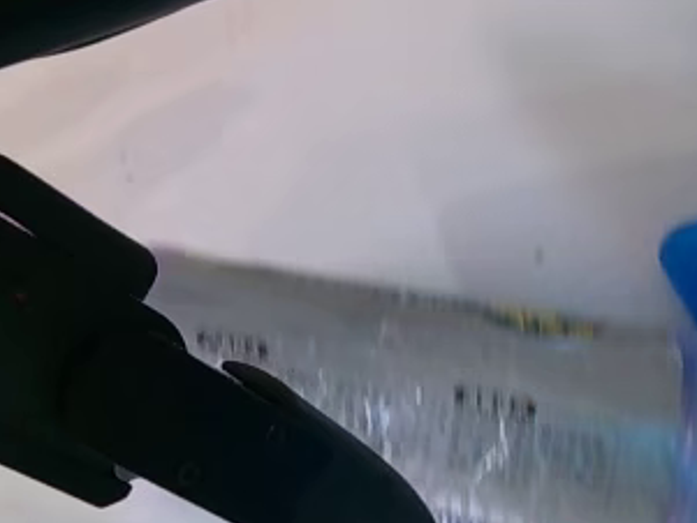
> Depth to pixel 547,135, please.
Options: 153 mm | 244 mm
244 mm
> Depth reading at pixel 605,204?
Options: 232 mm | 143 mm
232 mm
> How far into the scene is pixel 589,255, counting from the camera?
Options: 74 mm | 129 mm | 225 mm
225 mm
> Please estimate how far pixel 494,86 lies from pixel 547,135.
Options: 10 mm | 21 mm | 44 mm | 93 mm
21 mm
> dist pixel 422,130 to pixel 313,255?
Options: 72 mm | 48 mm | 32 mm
48 mm
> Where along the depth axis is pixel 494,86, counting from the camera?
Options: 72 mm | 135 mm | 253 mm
253 mm
